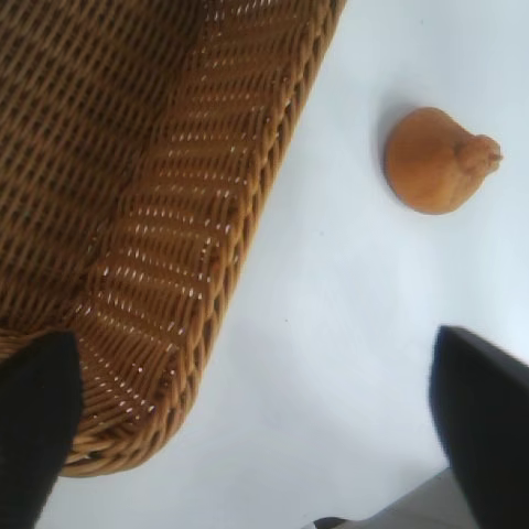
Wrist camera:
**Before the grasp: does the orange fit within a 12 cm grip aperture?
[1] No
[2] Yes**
2

